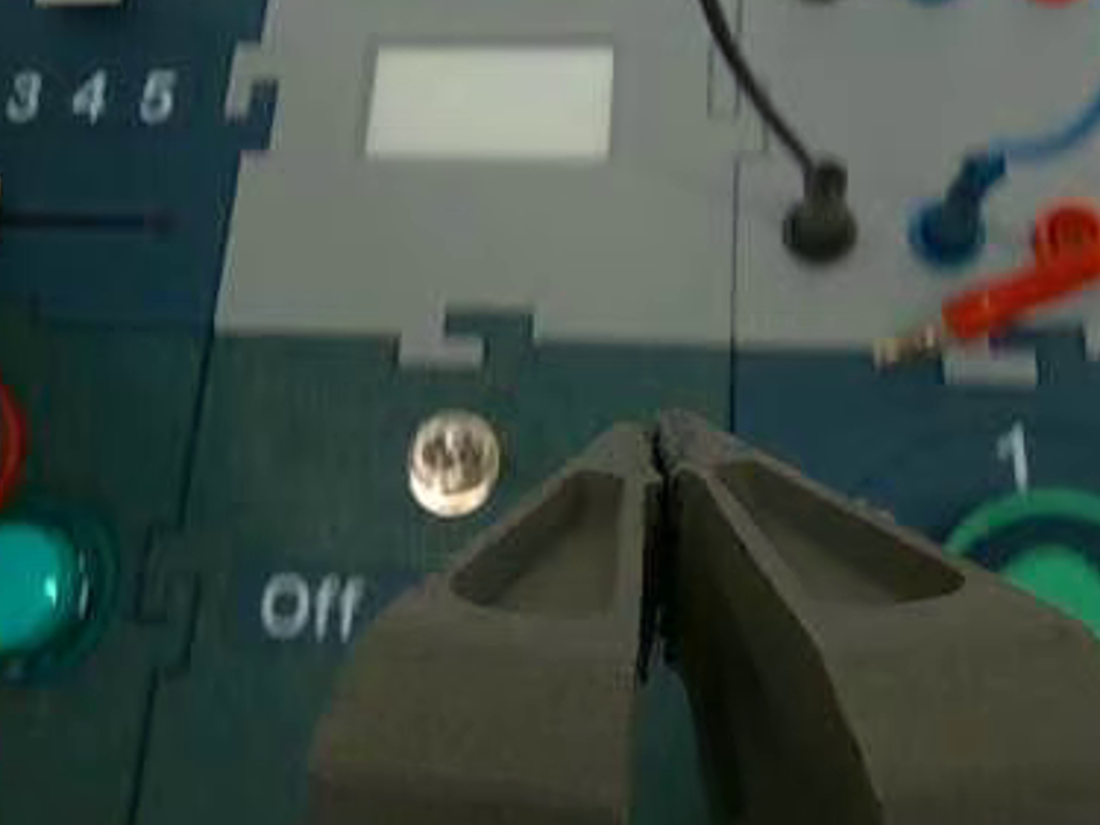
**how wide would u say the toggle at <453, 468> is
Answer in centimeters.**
1.7 cm

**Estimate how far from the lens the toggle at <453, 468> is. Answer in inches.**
8.8 in

